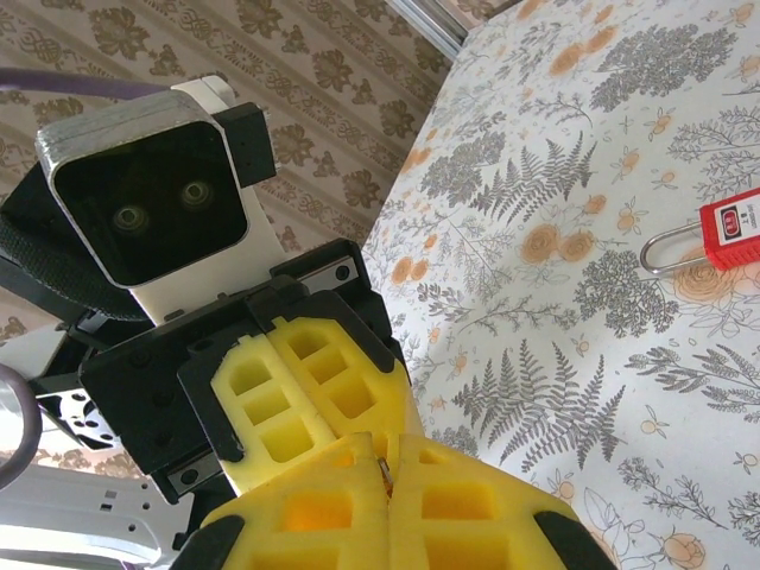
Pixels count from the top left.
Which direction, left or right, would the key at pixel (385,470) need to go to end up on the other side of the red padlock at pixel (730,232) as seen by the camera?
A) left
B) right
B
To get rid of the red padlock at pixel (730,232) with a single half-width crop, which side should I cut away, right or left?
A) right
B) left
A
Plotting raw top-origin pixel (x, y) centers on a standard y-up chart, which point sits nearer the chart's bottom, the key at pixel (385,470) or the red padlock at pixel (730,232)?
A) the key
B) the red padlock
B
If the image were displayed upside down on a monitor, which of the key at pixel (385,470) or the red padlock at pixel (730,232) would a viewer see further up the screen?
A) the red padlock
B) the key
B
